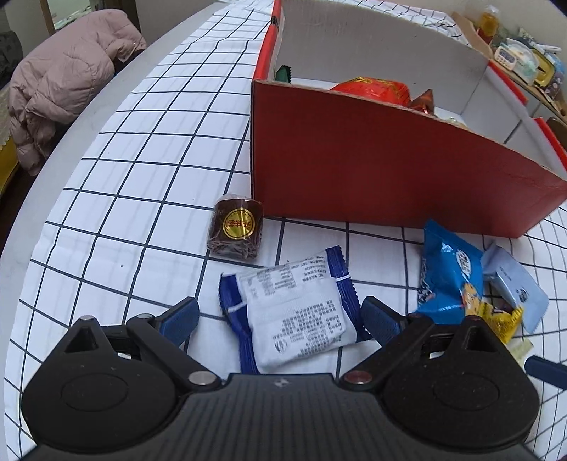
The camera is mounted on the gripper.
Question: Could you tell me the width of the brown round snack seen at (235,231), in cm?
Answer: I'd estimate 3.2 centimetres.

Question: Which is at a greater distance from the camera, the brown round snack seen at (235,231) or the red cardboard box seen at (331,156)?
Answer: It would be the brown round snack.

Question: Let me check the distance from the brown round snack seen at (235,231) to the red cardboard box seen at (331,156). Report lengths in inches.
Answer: I get 2.8 inches.

